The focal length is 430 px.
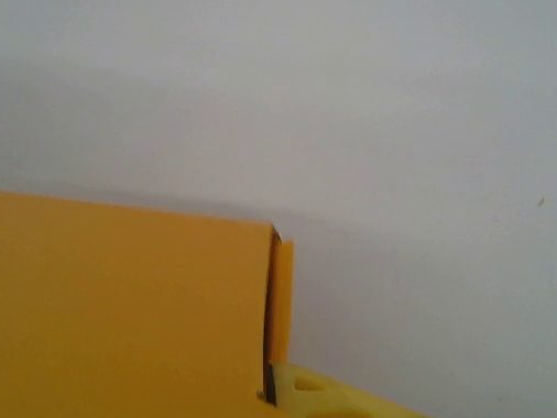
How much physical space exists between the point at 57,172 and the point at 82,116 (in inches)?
1.47

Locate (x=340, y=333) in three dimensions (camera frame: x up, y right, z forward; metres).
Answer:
(-0.050, 0.025, 0.172)

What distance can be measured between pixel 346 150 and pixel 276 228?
0.060 metres

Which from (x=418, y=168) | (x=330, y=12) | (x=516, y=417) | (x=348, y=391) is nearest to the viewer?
(x=348, y=391)

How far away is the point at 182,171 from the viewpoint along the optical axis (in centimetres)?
20.9

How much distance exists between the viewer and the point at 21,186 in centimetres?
19.7

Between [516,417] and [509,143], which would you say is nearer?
[516,417]

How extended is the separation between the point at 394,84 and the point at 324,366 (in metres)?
0.168

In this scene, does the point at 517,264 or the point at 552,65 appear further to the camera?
the point at 552,65

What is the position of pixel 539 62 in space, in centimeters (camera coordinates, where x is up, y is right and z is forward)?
(9.1, 16.2, 27.6)

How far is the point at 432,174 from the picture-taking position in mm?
220

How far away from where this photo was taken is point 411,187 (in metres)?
0.215

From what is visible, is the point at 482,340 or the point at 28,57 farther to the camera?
the point at 28,57

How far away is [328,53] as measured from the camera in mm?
265

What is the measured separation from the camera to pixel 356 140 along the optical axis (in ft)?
0.751

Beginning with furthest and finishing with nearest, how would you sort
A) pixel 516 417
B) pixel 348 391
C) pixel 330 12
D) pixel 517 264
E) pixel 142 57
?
pixel 330 12 > pixel 142 57 > pixel 517 264 > pixel 516 417 > pixel 348 391

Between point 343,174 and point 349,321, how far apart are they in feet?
0.247

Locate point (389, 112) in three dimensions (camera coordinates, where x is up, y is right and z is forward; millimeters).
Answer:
(53, 61, 241)

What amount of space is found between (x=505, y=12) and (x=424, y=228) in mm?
194

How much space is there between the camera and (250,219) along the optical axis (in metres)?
0.197

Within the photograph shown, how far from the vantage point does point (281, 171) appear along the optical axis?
0.214 meters

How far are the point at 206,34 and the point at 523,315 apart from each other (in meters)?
0.228

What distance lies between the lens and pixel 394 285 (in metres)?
0.186
